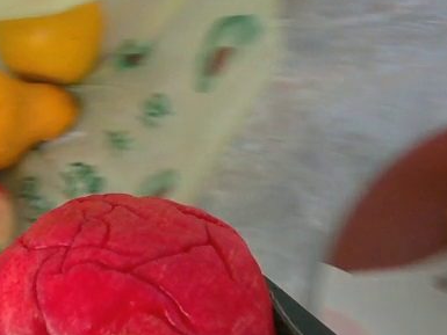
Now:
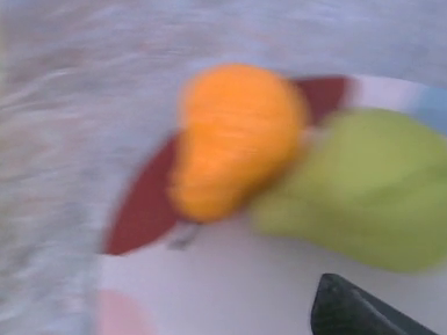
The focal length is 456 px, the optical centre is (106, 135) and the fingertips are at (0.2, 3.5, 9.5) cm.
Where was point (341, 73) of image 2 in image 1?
out of view
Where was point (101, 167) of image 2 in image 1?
[321, 152]
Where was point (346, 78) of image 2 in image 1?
out of view
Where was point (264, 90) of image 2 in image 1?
out of view
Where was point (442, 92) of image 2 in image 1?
out of view
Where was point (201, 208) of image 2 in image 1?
out of view
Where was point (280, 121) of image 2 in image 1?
out of view
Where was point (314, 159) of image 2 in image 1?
out of view
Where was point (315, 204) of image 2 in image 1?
out of view
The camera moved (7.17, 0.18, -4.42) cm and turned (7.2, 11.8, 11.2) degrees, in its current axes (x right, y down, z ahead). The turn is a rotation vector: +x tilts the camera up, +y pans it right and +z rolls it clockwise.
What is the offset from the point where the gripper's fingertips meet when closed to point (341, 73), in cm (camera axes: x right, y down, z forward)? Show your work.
Match in image 1: out of view, so can't triangulate
Depth by eye ≈ 29.5 cm
Right of the camera ≈ 15.4 cm
Down from the camera ≈ -4.0 cm
From the fingertips = (right, down, depth) - fingertips = (15.4, -4.0, 29.5) - (0.2, 3.5, 9.5) = (15.2, -7.5, 20.0) cm
Between the fingers? no
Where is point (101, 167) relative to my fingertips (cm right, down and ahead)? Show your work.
Match in image 1: (321, 152)
Lens distortion: small
Corrected for the turn = (321, 152) rotated by (-7.2, -11.8, -11.2) degrees = (221, 176)
Shift in x = 221 - 101 = 120 px
Pixels from centre = 221 - 106 = 115 px
Depth = (focal length × move right - pixels from centre × move ahead) / shift = (456 × 7.17 - 115 × (-4.42)) / 120 = (3269.52 - (-508.3)) / 120 = 3777.82 / 120 = 31.5 cm
Right of the camera = (x - centre x) × depth / focal length = (101 - 106) × 31.5 / 456 = -0.3 cm
Down from the camera = (y - centre y) × depth / focal length = (167 - 135) × 31.5 / 456 = 2.2 cm
From the fingertips = (right, down, depth) - fingertips = (-0.3, 2.2, 31.5) - (0.2, 3.5, 9.5) = (-0.5, -1.3, 22.0) cm
Between the fingers? no
